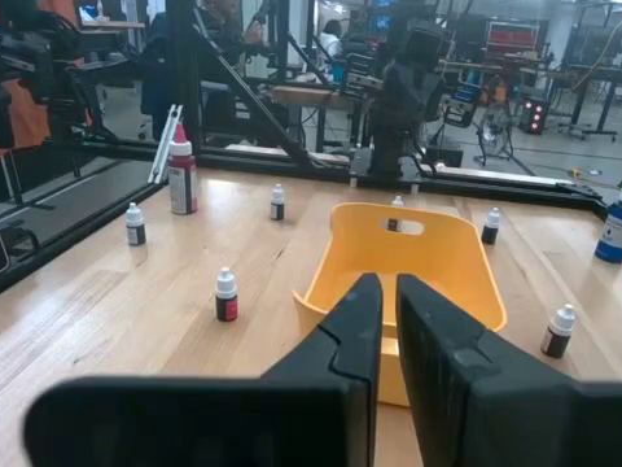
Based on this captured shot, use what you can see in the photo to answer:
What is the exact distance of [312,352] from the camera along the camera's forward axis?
0.220 ft

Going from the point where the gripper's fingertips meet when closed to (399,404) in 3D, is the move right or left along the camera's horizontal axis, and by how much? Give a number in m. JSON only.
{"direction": "right", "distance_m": 0.043}

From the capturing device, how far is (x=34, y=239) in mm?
465

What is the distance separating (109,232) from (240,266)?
181mm

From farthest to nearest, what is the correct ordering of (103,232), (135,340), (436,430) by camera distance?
(103,232)
(135,340)
(436,430)

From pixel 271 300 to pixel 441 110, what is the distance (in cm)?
33.1

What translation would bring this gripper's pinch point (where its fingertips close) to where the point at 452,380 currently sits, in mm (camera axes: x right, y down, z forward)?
(4, 5, -44)

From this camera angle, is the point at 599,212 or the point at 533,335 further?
the point at 599,212

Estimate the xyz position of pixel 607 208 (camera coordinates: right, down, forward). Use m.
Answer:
(0.497, -0.042, 0.668)

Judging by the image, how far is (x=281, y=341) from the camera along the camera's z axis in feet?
1.16

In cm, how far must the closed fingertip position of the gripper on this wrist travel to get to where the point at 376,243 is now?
33.9

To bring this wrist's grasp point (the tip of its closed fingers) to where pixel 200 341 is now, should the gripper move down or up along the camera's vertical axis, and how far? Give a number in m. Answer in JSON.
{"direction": "down", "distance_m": 0.070}

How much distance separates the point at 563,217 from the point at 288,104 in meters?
1.61

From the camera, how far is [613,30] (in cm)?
387.6

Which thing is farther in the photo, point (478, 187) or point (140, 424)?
point (478, 187)

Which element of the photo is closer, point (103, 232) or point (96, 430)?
point (96, 430)

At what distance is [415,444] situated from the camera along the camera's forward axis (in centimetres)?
26.6

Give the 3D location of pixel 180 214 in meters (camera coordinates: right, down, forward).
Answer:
(-0.176, -0.026, 0.587)

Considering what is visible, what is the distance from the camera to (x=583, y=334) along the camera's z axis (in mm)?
381

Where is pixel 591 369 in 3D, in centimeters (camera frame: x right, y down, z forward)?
(23.6, 11.4, 33.6)

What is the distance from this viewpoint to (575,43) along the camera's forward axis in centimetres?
398.3

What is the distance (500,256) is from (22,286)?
52.5 cm

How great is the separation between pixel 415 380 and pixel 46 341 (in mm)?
346

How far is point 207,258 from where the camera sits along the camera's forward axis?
47.7 centimetres

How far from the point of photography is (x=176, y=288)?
419mm

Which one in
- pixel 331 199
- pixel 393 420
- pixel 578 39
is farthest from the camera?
pixel 578 39

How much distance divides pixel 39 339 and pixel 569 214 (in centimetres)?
74.1
